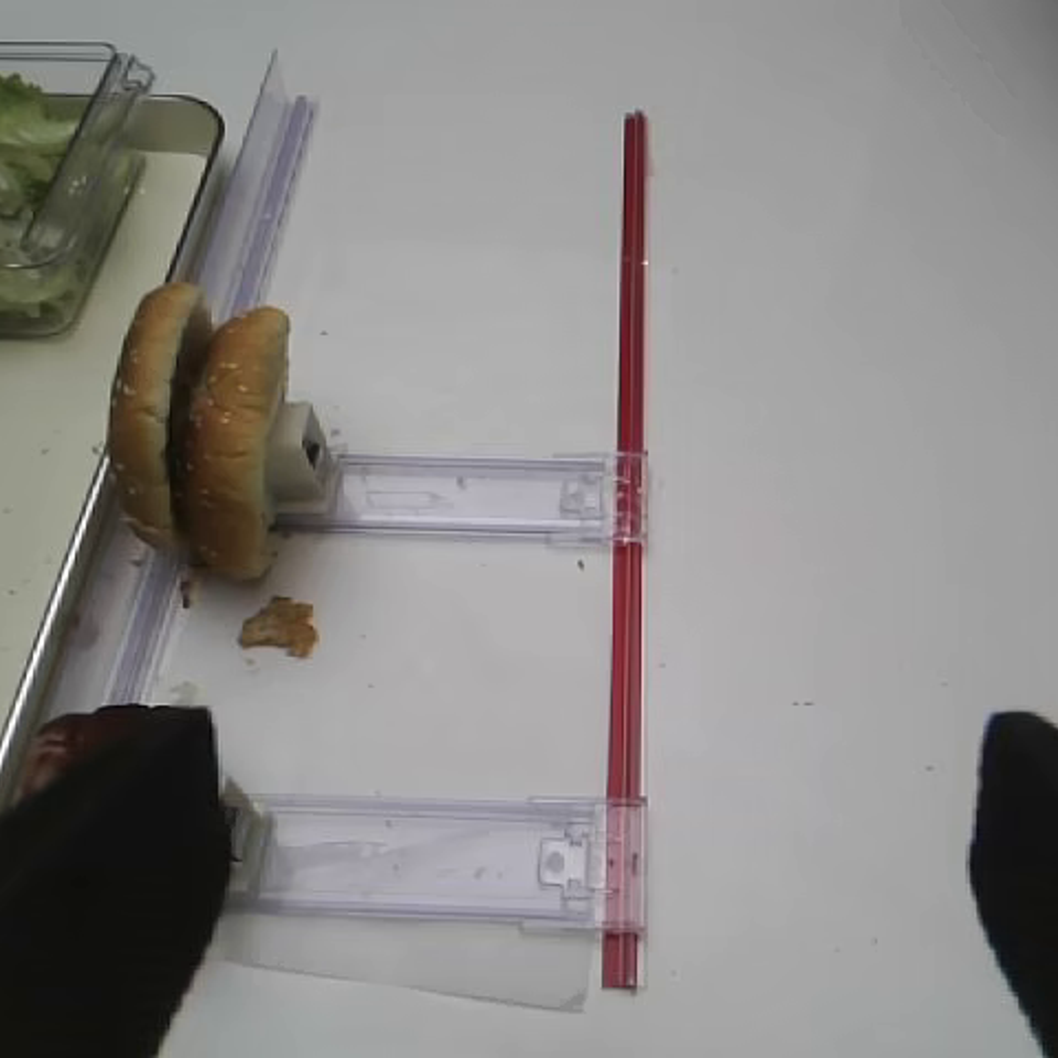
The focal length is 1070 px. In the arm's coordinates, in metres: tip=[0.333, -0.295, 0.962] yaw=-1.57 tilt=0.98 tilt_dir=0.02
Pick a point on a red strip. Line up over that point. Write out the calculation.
Red strip: at (627, 660)
Spot straight below the gripper: (613, 1052)
Offset right in the image ≈ 0.004 m
Offset up in the image ≈ 0.112 m
Image right, in the arm's axes = (cos(yaw), sin(yaw)) = (cos(-1.57), sin(-1.57)) = (0.001, -1.000)
Image up, in the arm's axes = (-sin(yaw), cos(yaw)) = (1.000, 0.001)
Move = offset right · image right + offset up · image up = 0.004 · (0.001, -1.000) + 0.112 · (1.000, 0.001) = (0.112, -0.004) m
Target = tip + move = (0.333, -0.295) + (0.112, -0.004) = (0.445, -0.299) m
Length of the move = √(0.112² + (-0.004)²) = 0.112 m
Lined up before moving (within 0.02 m)? 0.112 ≥ 0.02, so no
